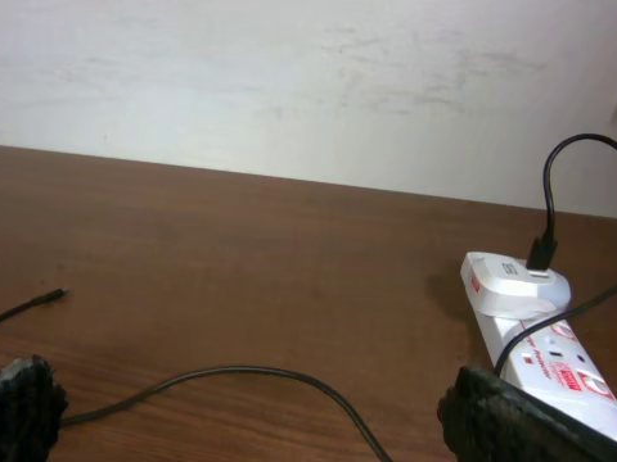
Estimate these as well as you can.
### Does the socket at x=549, y=347 appear on the left or right relative to the tool tip? Tell me briefly.
Right, as far as I can tell.

### Would the socket at x=549, y=347 remain out ahead of the end effector after it moves 9 cm forward? Reply YES or NO.
YES

